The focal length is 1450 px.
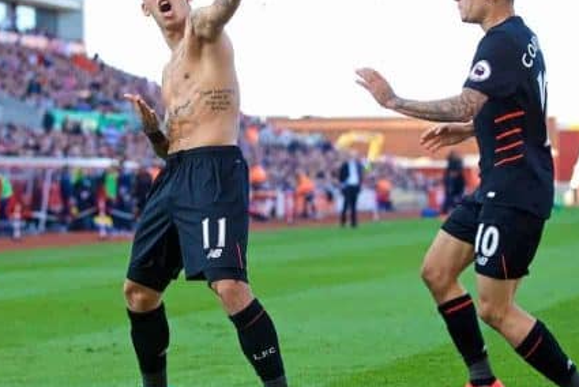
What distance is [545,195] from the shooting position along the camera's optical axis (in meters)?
6.85

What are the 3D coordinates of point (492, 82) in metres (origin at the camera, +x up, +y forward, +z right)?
(0.51, 6.66, 0.93)

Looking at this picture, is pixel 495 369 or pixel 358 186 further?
pixel 358 186

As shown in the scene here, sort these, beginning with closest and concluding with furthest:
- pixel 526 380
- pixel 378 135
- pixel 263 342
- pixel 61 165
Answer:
pixel 263 342 → pixel 526 380 → pixel 61 165 → pixel 378 135

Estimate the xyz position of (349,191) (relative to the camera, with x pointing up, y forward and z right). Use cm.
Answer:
(5, 3598, 148)

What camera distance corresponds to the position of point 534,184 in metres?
6.85

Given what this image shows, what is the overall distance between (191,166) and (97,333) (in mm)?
5184

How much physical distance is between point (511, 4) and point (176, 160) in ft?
5.88

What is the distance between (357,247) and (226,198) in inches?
755

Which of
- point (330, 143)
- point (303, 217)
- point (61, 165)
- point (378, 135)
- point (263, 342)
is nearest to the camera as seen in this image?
point (263, 342)

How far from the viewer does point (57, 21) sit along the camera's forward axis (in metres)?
61.5

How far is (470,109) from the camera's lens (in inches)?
259

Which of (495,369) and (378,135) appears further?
(378,135)

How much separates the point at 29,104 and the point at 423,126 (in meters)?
36.2

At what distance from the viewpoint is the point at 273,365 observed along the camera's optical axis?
6.77 meters

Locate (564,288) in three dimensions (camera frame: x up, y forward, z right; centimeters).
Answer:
(-102, 1568, 296)

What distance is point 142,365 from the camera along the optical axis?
24.3 feet

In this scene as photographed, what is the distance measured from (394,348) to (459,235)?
342 cm

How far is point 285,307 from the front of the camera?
13983 millimetres

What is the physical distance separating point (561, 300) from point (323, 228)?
22.3 meters

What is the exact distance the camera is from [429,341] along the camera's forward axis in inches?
428

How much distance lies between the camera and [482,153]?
6963 millimetres

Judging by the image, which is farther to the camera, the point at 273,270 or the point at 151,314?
the point at 273,270
